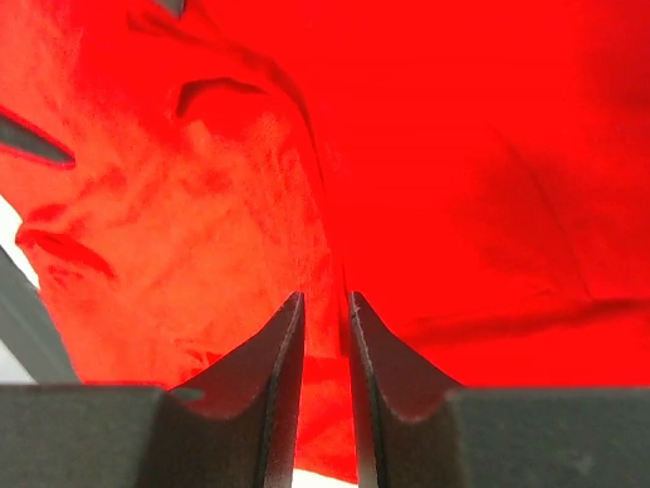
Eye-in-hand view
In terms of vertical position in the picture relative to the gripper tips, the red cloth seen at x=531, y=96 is further up.
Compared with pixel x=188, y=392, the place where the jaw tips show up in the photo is higher.
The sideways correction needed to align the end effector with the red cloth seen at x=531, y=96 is 6.1 centimeters right.
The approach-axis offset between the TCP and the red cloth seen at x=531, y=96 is 4.6 centimeters.
